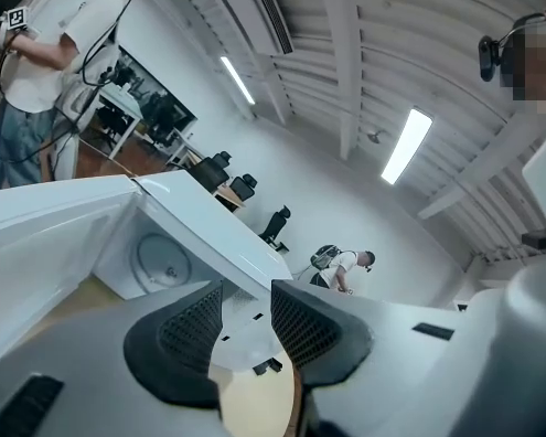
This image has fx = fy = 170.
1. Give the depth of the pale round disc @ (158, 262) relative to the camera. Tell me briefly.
Roughly 0.39 meters.
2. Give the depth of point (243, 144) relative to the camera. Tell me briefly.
Roughly 3.79 meters.
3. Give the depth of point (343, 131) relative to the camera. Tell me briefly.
Roughly 2.35 meters.
